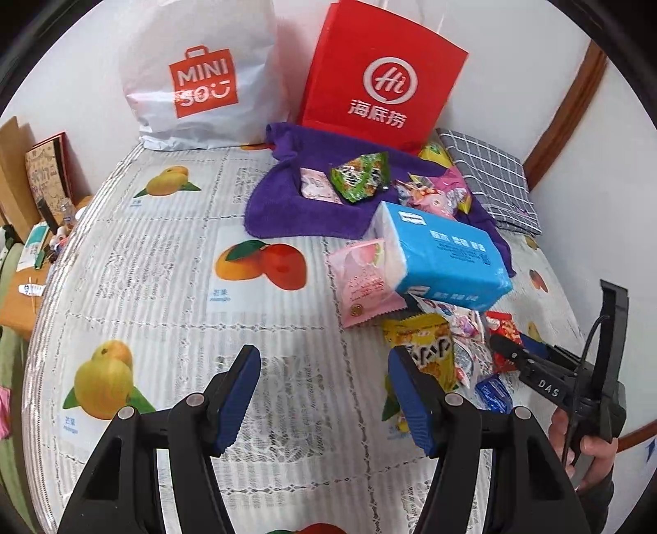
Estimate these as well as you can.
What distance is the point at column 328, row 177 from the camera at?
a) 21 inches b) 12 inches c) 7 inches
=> b
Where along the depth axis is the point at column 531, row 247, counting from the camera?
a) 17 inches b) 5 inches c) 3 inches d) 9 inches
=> a
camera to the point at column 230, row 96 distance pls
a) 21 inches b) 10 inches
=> b
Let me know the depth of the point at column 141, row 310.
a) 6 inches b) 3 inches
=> a
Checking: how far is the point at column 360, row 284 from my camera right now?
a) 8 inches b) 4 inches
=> a
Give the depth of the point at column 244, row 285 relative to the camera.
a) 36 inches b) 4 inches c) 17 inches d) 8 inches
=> d
